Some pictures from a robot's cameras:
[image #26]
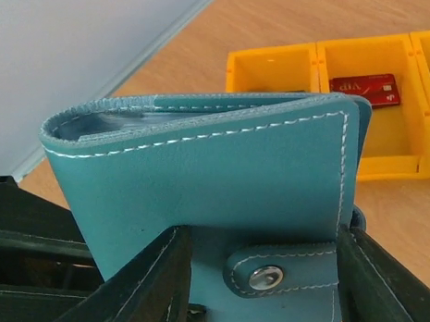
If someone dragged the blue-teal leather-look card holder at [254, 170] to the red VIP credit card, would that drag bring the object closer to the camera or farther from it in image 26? Farther.
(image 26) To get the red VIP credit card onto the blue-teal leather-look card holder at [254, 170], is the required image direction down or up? Down.
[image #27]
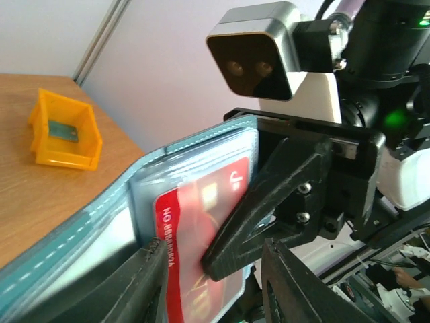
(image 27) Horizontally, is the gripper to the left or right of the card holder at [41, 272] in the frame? Right.
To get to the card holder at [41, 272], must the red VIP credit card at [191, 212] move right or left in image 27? Left.
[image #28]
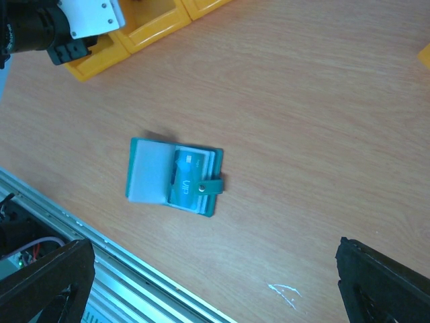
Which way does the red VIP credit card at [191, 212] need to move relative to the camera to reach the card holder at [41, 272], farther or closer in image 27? Closer.
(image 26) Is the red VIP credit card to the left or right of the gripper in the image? Right.
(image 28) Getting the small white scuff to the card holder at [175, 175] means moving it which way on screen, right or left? Left.
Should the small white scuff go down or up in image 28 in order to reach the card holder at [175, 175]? Up.
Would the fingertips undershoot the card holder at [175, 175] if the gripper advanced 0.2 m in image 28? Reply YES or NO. YES.
